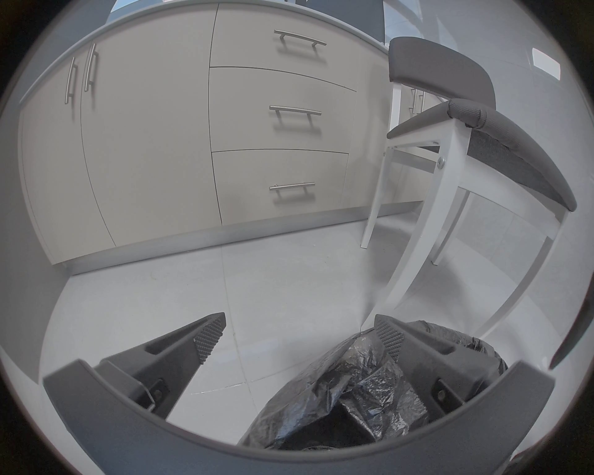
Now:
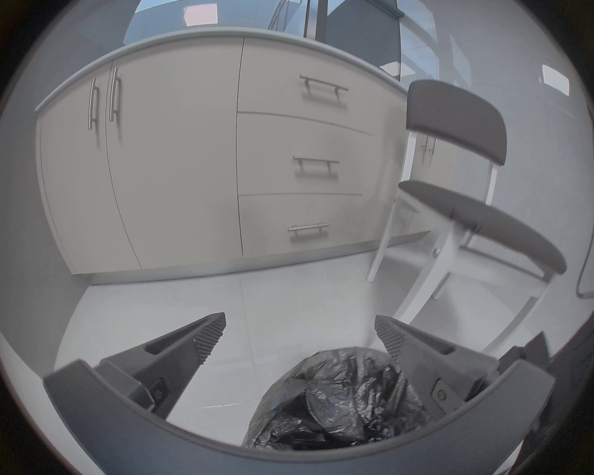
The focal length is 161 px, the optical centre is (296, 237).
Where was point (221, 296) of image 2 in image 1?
[200, 270]
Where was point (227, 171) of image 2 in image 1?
[199, 127]
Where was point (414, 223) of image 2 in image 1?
[405, 190]
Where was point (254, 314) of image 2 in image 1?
[236, 286]
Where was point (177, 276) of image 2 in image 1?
[155, 254]
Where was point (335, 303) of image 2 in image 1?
[327, 270]
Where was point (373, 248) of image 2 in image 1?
[364, 217]
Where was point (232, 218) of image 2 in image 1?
[207, 179]
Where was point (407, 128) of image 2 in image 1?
[391, 81]
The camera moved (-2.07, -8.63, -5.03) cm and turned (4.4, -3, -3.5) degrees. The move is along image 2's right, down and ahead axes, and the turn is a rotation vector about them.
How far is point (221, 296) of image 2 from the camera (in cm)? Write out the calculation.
Match in image 1: (200, 270)
Lens distortion: too large to triangulate
Estimated depth ≈ 52.9 cm
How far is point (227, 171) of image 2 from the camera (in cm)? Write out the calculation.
Match in image 1: (199, 127)
Lens distortion: too large to triangulate
Estimated depth ≈ 39.8 cm
